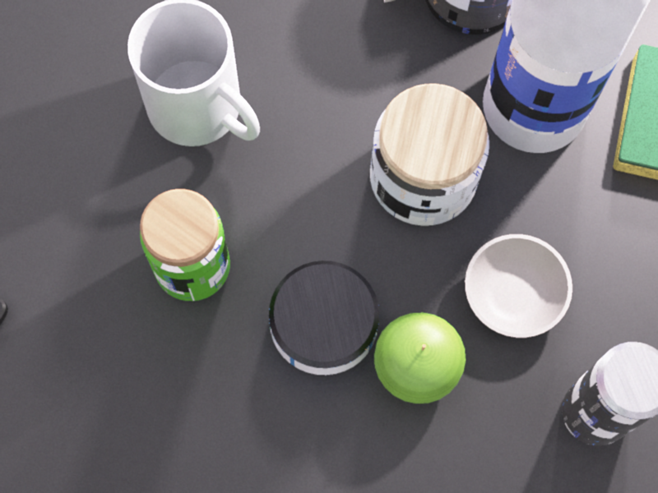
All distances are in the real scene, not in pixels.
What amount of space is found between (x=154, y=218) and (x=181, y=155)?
14.0 centimetres

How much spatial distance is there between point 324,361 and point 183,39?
28.7cm

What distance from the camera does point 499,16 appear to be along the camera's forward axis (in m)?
1.041

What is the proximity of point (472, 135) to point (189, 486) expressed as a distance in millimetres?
341

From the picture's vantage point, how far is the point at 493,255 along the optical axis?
3.279 feet

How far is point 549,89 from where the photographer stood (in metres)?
0.925

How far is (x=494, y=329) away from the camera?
3.176 feet

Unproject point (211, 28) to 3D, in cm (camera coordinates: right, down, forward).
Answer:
(-9.2, -17.1, 98.7)

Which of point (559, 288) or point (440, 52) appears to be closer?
point (559, 288)

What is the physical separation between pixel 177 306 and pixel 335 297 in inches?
5.13

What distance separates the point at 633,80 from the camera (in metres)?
1.035

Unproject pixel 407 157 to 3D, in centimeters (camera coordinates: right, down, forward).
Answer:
(5.8, -6.6, 93.6)

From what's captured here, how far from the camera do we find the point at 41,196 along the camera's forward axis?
102.6 centimetres

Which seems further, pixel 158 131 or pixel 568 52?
pixel 158 131

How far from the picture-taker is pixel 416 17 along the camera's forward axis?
107.6cm

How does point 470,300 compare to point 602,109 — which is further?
point 602,109

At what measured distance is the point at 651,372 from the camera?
0.851m
